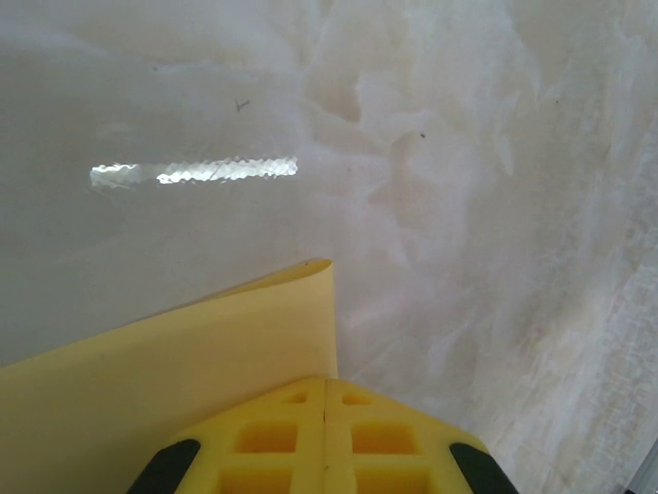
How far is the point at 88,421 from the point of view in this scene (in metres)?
0.06

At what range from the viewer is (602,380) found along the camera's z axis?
26.5cm

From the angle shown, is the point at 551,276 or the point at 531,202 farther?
the point at 551,276

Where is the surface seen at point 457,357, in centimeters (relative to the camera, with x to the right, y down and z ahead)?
(4.4, 3.5, 13.2)

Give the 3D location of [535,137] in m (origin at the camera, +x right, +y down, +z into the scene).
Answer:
(0.070, -0.037, 0.132)

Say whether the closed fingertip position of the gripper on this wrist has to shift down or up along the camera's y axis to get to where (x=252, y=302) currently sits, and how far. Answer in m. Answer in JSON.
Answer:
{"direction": "up", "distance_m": 0.025}

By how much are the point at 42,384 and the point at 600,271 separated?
0.24 m

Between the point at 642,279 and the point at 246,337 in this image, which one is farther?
the point at 642,279

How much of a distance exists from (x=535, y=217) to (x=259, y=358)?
0.380ft

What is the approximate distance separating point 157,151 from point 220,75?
0.02 metres

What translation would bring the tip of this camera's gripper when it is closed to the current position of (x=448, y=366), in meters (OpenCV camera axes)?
(0.040, 0.003, 0.036)

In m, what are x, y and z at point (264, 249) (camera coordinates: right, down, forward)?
(-0.011, 0.000, 0.076)

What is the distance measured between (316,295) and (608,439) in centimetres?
35.6

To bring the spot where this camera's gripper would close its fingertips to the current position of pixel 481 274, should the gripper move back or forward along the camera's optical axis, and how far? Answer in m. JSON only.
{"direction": "forward", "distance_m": 0.036}

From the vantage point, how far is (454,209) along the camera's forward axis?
0.11m

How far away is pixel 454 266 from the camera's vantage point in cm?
11.9

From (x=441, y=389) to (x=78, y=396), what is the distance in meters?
0.10

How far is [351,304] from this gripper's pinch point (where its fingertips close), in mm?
23

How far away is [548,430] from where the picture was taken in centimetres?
21.4

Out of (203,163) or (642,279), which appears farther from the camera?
(642,279)

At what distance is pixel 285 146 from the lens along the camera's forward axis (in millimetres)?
74

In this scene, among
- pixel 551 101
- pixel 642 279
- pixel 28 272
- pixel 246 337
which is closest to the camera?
pixel 28 272

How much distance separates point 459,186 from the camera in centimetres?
11.1

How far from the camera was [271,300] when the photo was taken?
7.8 cm

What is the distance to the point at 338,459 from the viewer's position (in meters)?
0.06

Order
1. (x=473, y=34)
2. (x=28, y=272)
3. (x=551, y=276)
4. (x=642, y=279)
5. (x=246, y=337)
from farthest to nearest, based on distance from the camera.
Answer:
(x=642, y=279) > (x=551, y=276) > (x=473, y=34) > (x=246, y=337) > (x=28, y=272)

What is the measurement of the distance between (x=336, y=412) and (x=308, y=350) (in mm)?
17
